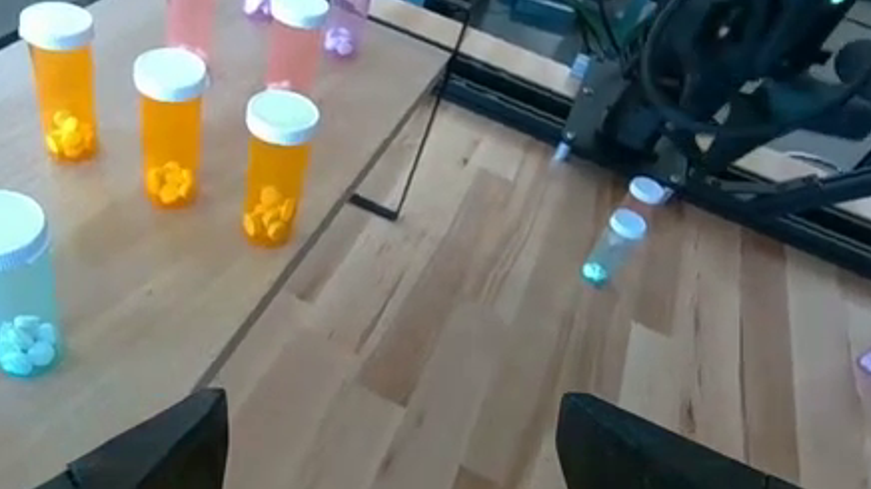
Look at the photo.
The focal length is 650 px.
Which side of the gripper, left or right, faces away from the pink medicine bottle @ column 190, row 12 in the camera image?

right

Nudging the pink medicine bottle @ column 190, row 12 so it sits further from the image's vertical centre line means moving it which way, right or left?

left

